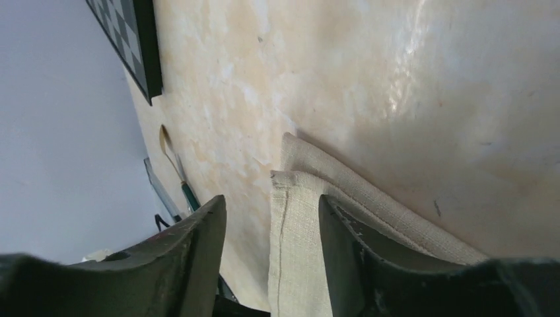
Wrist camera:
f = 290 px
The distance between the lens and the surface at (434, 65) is 9.6 centimetres.
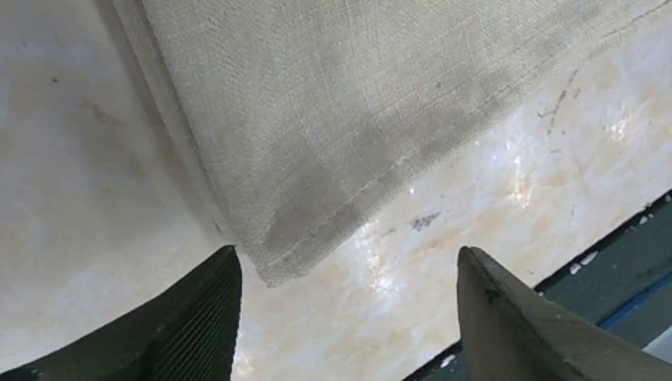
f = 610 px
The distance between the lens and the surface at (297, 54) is 15.6 centimetres.
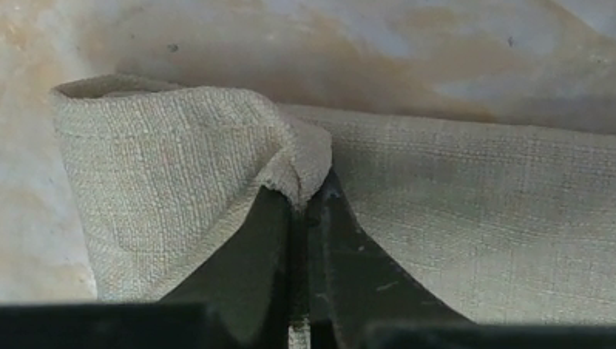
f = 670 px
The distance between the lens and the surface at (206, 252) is 16.0 centimetres.
